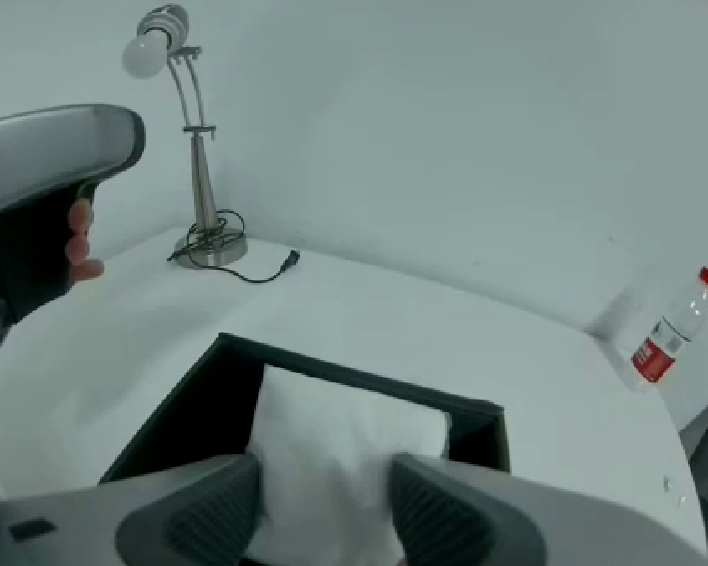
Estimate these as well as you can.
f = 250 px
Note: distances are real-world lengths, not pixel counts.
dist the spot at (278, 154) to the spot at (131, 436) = 536 millimetres
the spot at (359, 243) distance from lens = 525 millimetres
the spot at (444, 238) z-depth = 461 millimetres
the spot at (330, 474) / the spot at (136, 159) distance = 158 millimetres
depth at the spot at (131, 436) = 154 millimetres
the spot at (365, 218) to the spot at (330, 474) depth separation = 408 millimetres
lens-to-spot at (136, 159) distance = 79 millimetres
